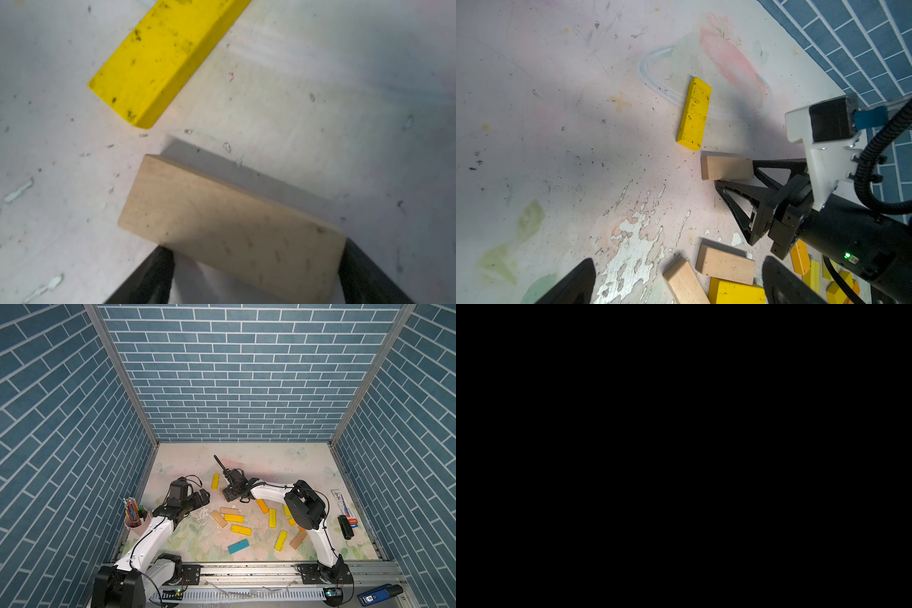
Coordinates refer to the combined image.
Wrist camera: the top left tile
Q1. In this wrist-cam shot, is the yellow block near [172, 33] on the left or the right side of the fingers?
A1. left

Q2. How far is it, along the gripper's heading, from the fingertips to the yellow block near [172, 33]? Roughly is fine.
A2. 0.05 m

